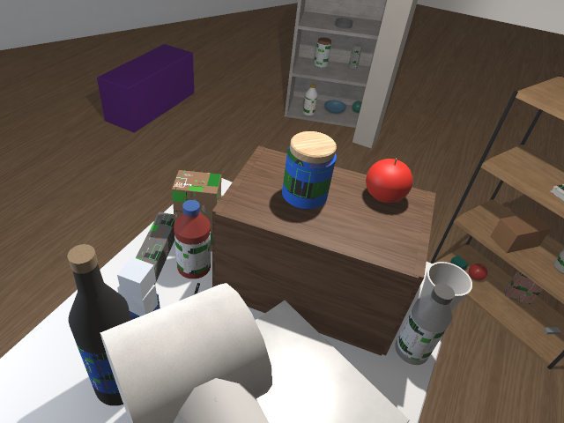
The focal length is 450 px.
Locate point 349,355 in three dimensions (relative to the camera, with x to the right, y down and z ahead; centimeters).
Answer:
(11.4, 24.7, 77.4)

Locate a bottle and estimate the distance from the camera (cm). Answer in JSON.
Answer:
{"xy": [192, 241], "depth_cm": 78.9}

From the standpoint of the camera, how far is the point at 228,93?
2.85 m

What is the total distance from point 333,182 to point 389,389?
1.153 ft

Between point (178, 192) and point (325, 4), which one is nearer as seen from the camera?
point (178, 192)

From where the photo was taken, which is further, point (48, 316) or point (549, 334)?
point (549, 334)

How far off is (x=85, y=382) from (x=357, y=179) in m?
0.56

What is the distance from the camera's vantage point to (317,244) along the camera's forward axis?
67.1 centimetres

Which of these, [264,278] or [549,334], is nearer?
[264,278]

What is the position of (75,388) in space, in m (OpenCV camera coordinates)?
(-0.323, 0.277, 0.673)

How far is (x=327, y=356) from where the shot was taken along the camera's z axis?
700 millimetres

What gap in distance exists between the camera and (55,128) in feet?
7.81

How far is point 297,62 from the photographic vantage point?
8.640 ft

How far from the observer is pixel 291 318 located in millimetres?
744

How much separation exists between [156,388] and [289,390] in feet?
1.52

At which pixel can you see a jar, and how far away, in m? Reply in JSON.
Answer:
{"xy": [308, 169], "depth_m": 0.668}

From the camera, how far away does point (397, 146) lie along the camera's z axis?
8.412 feet

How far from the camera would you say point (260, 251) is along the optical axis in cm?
71.8

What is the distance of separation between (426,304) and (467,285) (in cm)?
14.5
